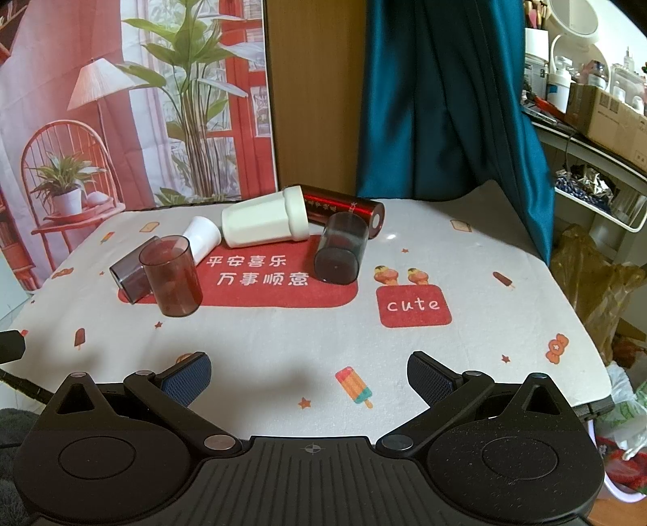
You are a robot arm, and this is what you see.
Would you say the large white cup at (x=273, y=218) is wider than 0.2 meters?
no
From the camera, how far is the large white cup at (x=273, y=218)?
44.9 centimeters
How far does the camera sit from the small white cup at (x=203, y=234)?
44.8 centimeters
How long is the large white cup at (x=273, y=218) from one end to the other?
13.2 centimeters
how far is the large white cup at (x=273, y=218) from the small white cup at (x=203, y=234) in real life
11.3 centimeters
